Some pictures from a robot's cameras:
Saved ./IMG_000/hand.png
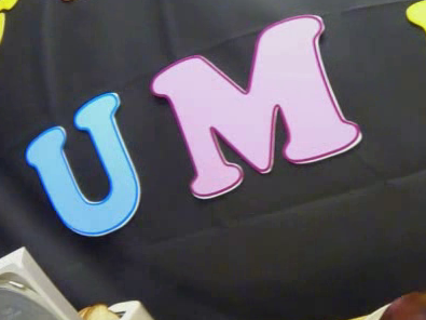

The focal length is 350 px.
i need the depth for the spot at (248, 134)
0.665 m
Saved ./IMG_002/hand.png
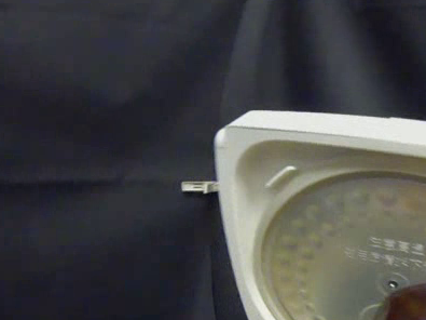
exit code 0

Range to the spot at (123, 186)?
0.940 m
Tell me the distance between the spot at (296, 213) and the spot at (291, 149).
0.047 m
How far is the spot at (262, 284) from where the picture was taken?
0.237 m
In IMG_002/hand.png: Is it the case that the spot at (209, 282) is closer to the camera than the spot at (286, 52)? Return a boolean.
false
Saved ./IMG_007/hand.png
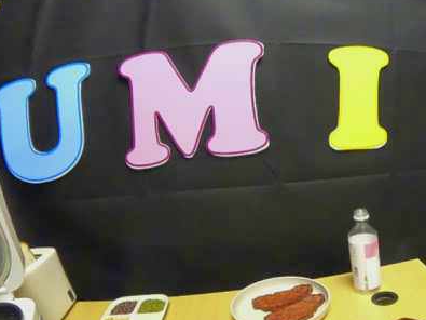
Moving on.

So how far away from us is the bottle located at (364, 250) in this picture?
0.593 m
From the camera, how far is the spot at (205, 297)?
0.746 m
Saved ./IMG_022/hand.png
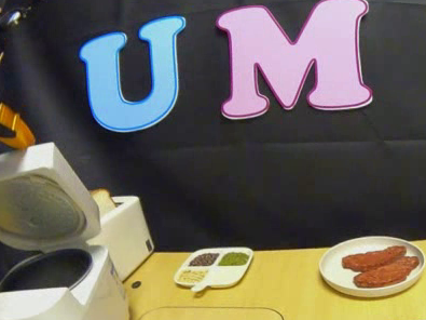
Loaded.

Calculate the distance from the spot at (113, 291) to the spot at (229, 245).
0.436 m
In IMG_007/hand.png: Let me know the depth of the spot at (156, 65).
0.833 m
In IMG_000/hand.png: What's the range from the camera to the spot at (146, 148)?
0.728 m
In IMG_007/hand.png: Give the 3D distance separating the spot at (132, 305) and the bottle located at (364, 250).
0.553 m
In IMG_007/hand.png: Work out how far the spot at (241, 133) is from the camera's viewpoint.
0.842 m
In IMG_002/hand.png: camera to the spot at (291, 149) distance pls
0.191 m
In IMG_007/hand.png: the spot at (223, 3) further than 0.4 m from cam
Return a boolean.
true
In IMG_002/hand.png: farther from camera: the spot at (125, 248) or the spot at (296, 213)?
the spot at (125, 248)
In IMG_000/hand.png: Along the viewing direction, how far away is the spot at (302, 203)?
0.651 m
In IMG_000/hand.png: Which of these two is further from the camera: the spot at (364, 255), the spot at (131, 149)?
the spot at (131, 149)
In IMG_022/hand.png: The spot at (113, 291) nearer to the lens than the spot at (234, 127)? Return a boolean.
true
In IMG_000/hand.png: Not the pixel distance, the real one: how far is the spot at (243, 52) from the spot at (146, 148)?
0.288 m
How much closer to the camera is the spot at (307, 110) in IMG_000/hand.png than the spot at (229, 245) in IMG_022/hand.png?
0.264 m
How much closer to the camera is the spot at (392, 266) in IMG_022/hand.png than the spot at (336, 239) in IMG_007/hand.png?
0.307 m
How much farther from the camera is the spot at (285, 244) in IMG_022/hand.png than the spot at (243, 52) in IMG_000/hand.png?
0.190 m
